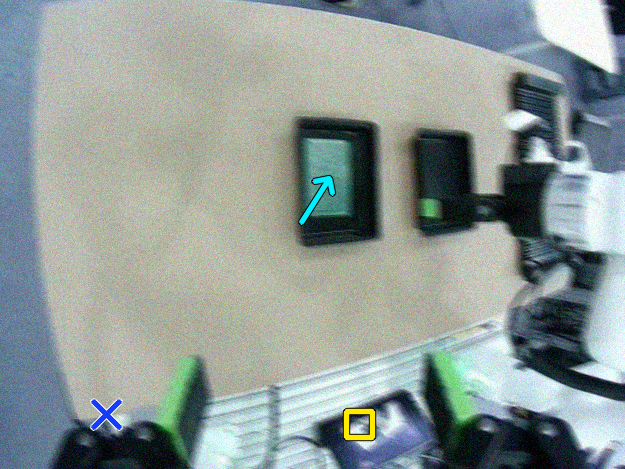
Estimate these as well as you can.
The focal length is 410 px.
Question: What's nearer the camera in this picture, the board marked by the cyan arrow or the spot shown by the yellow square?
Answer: board marked by the cyan arrow

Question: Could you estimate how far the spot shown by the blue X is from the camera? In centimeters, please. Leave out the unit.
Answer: 50.1

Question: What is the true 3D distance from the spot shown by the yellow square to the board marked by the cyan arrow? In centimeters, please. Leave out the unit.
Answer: 54.4

